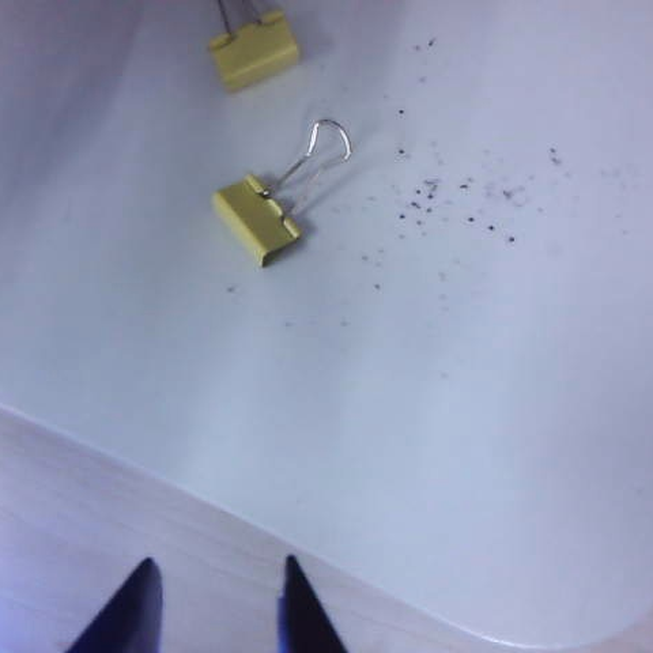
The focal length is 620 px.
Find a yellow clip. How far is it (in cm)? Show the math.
Pixel: (252, 53)
Endpoints: (212, 55), (287, 23)
Apparent span = sqrt((287 - 212)**2 + (55 - 23)**2) = 82 px
Physical span ~ 2.5 cm
Depth = focal length * physical span / apparent span = 620 * 2.5 / 82 = 18.9 cm
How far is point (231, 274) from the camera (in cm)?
19.7
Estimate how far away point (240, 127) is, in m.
0.201
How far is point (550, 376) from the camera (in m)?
0.184
